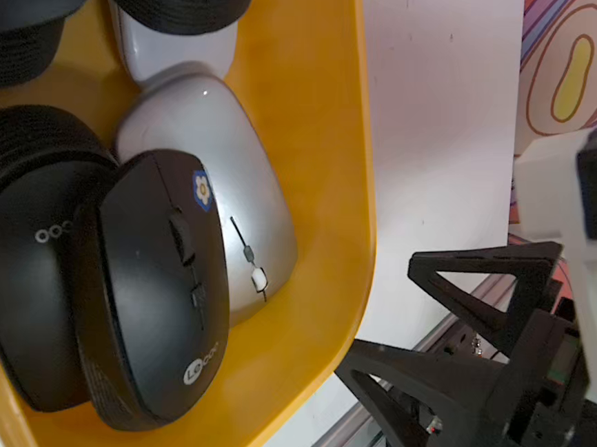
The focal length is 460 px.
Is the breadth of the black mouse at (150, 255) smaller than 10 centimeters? yes
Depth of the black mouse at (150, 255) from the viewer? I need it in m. 0.133 meters
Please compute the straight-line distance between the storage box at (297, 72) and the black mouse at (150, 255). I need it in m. 0.113 meters
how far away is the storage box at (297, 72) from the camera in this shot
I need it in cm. 20.2 centimeters
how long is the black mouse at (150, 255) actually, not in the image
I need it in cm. 7.9 centimeters
